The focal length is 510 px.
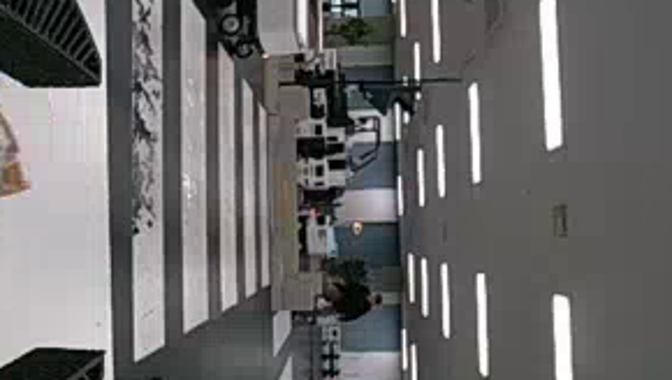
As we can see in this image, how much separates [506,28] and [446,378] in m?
5.675

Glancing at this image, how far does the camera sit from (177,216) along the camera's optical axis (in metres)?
3.013

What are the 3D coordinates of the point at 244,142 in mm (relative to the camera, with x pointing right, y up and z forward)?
(-937, 481, 5079)

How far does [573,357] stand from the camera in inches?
150.96

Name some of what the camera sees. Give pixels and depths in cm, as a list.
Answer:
- ceiling (624,218): 317.9 cm

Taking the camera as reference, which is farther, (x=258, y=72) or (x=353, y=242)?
(x=353, y=242)

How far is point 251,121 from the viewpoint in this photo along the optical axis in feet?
18.065

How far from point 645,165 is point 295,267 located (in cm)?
507.5

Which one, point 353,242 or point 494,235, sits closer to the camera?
point 494,235

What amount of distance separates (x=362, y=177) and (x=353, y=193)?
0.446 metres

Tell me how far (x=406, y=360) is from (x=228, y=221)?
361.01 inches

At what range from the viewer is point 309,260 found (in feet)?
31.943

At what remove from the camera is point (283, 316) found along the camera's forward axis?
7.562m

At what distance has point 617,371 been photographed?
127.38 inches

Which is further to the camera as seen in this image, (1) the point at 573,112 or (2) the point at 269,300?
(2) the point at 269,300

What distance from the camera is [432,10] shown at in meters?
9.124

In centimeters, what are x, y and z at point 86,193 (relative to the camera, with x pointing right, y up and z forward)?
(-28.6, -0.4, 55.3)

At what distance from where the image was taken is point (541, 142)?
4486mm
